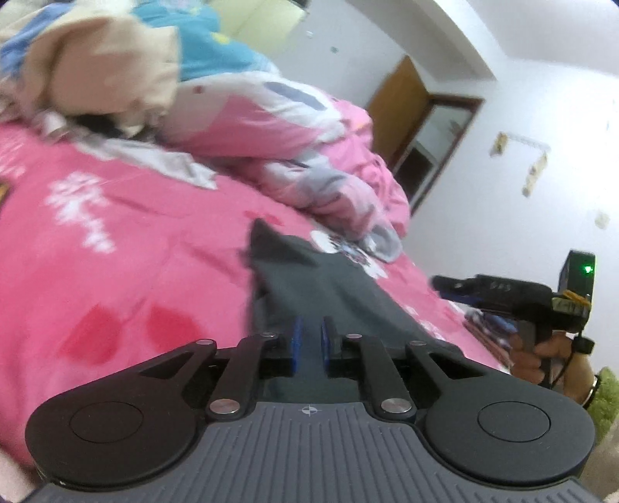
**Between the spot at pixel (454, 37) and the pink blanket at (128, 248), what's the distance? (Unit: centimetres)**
Somewhere around 280.5 centimetres.

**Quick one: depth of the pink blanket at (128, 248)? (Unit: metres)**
0.214 metres.

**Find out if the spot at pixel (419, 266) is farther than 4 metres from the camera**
Nope.

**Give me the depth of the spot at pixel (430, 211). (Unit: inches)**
Close to 87.5 inches.

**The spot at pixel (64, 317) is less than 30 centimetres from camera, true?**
Yep.

